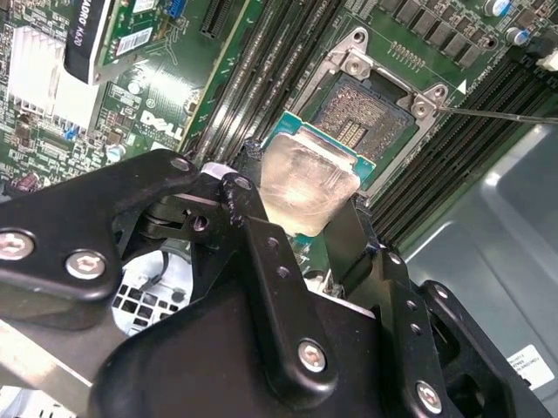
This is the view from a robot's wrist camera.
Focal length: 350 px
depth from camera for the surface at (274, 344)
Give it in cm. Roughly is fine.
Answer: 6 centimeters.
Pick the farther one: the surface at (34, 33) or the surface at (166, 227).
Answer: The surface at (34, 33).
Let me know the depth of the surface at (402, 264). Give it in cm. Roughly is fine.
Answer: 12 centimeters.
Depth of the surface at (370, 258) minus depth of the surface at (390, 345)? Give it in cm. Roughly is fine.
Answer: 4 centimeters.
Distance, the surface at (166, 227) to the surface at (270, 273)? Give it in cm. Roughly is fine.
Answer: 4 centimeters.
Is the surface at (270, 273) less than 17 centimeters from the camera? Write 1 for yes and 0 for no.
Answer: 1
